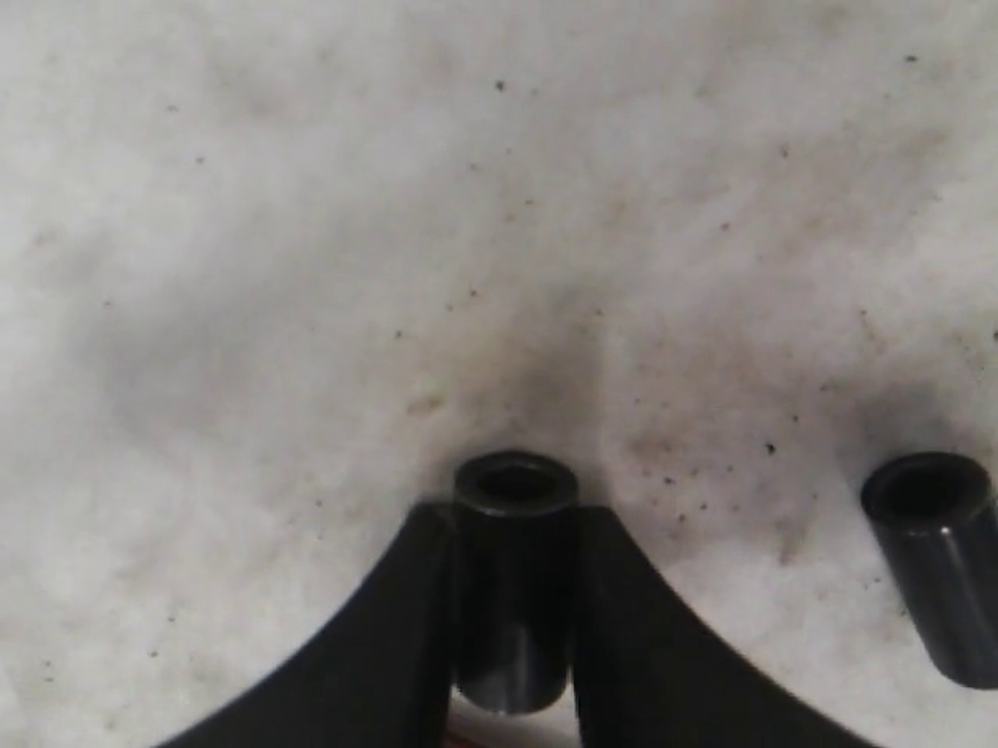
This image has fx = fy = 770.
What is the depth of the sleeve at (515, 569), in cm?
10.8
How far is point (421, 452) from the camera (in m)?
0.115
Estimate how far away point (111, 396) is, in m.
0.108
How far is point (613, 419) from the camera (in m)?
0.116
